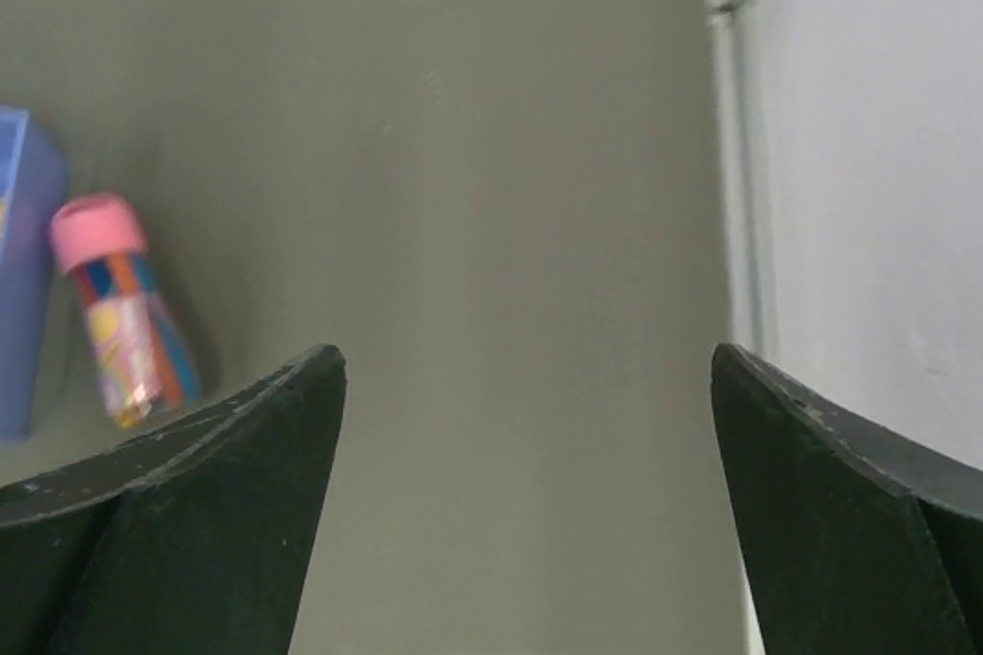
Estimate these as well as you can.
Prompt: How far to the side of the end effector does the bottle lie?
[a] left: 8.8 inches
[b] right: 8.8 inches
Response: [a]

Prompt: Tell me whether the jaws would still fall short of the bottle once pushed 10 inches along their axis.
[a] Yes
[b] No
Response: [b]

